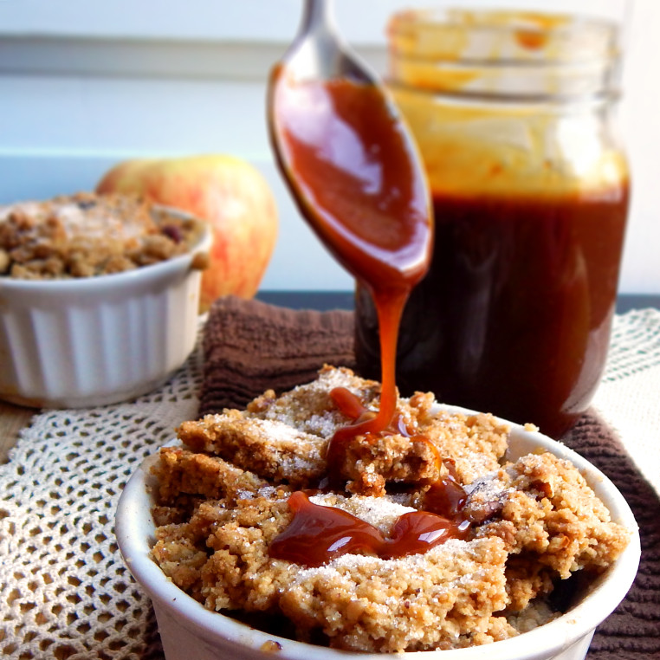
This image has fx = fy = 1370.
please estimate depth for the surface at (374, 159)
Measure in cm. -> ~31.1 centimetres
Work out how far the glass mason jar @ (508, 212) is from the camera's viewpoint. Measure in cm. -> ~35.6 centimetres
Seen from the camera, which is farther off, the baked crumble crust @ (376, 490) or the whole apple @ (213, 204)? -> the whole apple
